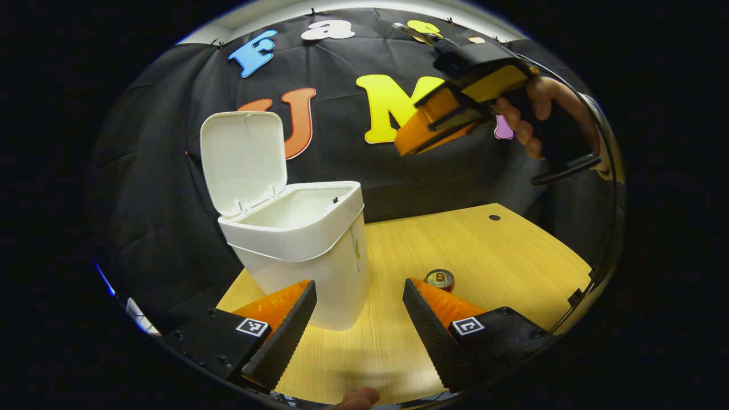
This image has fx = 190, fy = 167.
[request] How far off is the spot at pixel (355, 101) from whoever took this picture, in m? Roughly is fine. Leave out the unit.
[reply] 0.51
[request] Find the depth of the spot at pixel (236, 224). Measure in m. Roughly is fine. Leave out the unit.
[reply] 0.21
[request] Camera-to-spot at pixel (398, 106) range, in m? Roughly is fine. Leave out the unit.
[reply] 0.51
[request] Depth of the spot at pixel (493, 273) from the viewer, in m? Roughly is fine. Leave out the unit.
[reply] 0.35
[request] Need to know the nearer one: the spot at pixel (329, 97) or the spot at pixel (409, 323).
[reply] spot at pixel (409, 323)
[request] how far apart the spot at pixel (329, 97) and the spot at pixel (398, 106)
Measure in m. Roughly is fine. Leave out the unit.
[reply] 0.24
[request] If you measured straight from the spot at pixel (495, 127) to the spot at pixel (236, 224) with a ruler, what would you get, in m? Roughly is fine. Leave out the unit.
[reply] 0.89
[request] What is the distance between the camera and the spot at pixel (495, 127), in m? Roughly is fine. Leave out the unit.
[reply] 0.53
